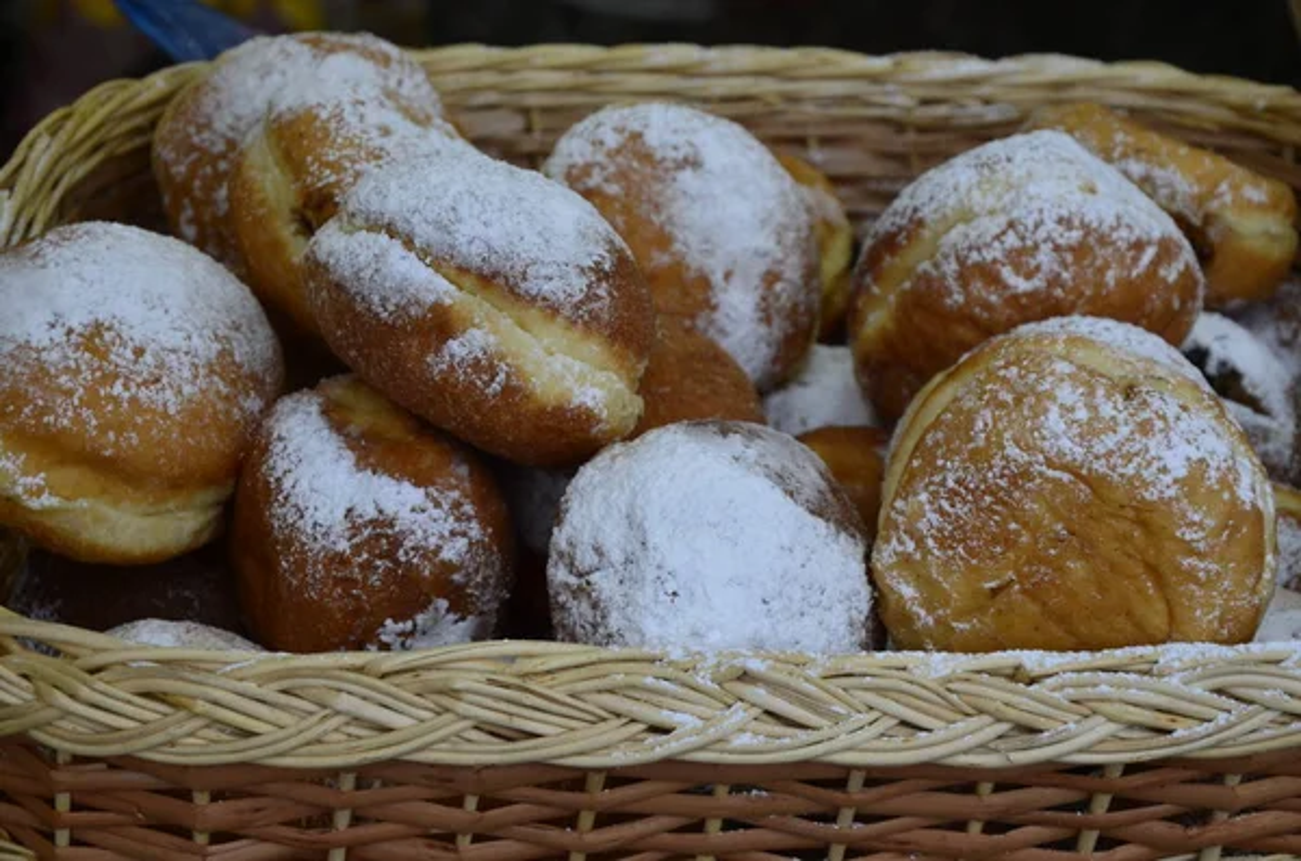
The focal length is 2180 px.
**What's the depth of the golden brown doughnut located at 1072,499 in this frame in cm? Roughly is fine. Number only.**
49

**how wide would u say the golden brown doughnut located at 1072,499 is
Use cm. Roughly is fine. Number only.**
9

